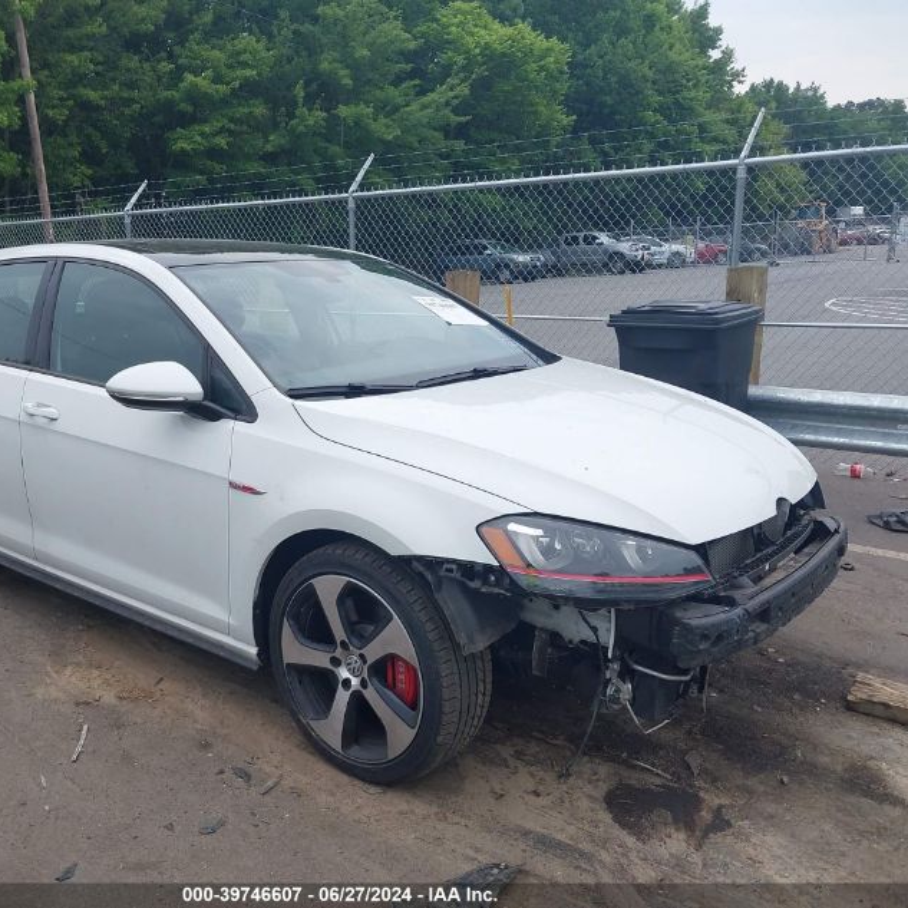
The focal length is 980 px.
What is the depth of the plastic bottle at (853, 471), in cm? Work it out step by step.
Endpoints: (835, 470), (874, 471)
True size ≈ 25.6 cm
Apparent size = √((874 − 835)² + (471 − 470)²) = 39 px
Depth = focal length × true size / apparent size = 980 × 25.6 / 39 = 643.3 cm
